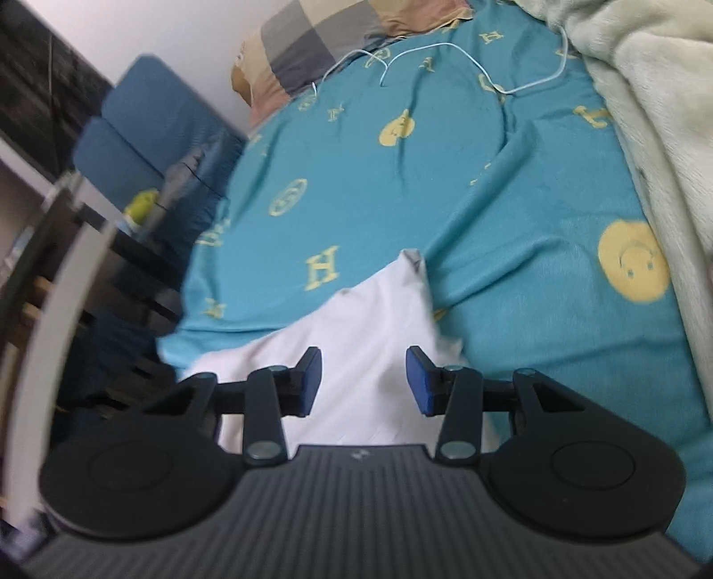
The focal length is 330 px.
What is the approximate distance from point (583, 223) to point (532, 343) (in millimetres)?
116

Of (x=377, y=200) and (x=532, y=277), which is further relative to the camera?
(x=377, y=200)

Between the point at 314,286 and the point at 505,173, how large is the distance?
9.10 inches

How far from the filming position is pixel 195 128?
1146 mm

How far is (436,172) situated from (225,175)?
0.858 metres

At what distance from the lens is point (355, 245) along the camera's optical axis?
1.164ft

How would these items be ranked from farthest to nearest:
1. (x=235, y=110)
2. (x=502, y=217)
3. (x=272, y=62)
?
1. (x=235, y=110)
2. (x=272, y=62)
3. (x=502, y=217)

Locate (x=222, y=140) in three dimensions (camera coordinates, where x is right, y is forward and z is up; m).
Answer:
(-0.516, 1.073, 0.505)

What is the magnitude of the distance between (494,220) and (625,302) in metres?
0.137

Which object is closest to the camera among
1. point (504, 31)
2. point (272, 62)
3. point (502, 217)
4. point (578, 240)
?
point (578, 240)

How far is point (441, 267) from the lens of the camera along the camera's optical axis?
273mm

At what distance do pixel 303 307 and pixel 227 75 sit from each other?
116.8 cm

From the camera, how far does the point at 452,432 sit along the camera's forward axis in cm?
6.3

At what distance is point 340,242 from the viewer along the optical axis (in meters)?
0.372

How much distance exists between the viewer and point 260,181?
606 millimetres

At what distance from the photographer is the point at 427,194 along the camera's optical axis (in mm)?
339

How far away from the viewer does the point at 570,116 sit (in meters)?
0.290

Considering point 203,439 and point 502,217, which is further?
point 502,217

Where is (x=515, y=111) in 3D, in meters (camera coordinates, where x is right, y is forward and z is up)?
(0.192, 0.345, 0.206)

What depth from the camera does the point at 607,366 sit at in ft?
0.556

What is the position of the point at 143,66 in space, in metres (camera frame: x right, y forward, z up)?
(-0.880, 0.905, 0.846)

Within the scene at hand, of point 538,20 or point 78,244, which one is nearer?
point 538,20

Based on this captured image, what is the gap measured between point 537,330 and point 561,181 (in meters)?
0.159
